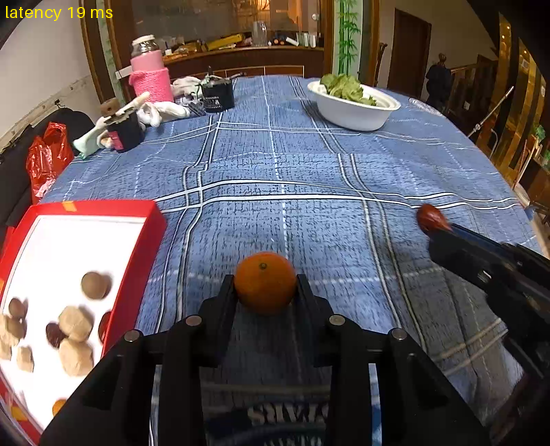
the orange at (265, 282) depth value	10.2 cm
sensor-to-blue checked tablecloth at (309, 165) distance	20.8 cm
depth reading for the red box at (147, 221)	13.9 cm
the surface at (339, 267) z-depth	13.9 cm
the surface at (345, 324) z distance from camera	7.3 cm
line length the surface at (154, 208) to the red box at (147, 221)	1.4 cm
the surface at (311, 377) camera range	9.3 cm
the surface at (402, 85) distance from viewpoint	300.9 cm
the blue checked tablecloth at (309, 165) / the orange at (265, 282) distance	14.6 cm
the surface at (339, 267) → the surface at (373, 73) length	123.1 cm
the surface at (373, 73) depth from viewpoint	82.6 cm
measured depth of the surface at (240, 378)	9.6 cm
